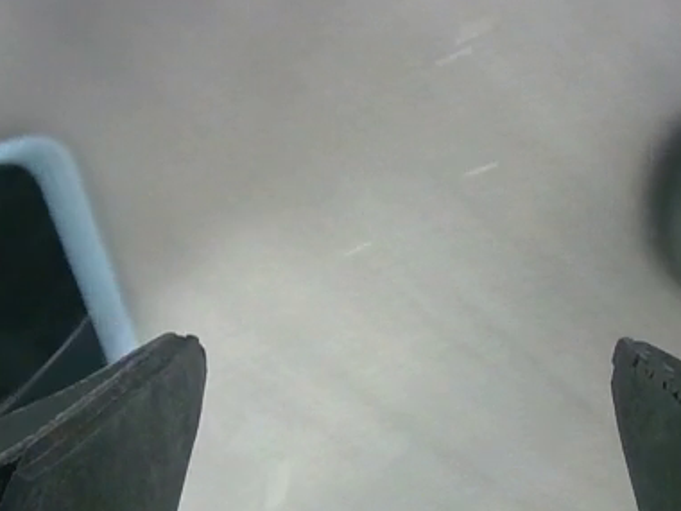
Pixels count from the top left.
**Question:** Can you tell me which is farther away, point (536, 440) or point (17, 237)? Tell me briefly.
**Answer:** Out of point (536, 440) and point (17, 237), the one further from the camera is point (536, 440).

**Question:** How far is point (321, 144) located from point (597, 70)? Tell me briefly.
**Answer:** The vector from point (321, 144) to point (597, 70) has a length of 0.148 meters.

**Question:** Please tell me the depth of point (597, 70) as seen from the camera. Tell me briefly.
**Answer:** The camera is separated from point (597, 70) by 0.349 meters.

**Question:** How far is point (183, 221) away from point (536, 440)? Tell me briefly.
**Answer:** A straight line from point (183, 221) to point (536, 440) would be 0.220 meters long.

**Question:** Point (362, 291) is how far from the camera? Tell me briefly.
**Answer:** The estimated depth of point (362, 291) from the camera is 0.342 meters.

**Question:** distance camera point (321, 144)
Tell me briefly.
**Answer:** The z-distance from the camera to point (321, 144) is 0.326 meters.

**Question:** How far away does point (517, 266) sit from the point where this was shot? Tell me briefly.
**Answer:** Seen from the camera, point (517, 266) lies at a depth of 0.358 meters.

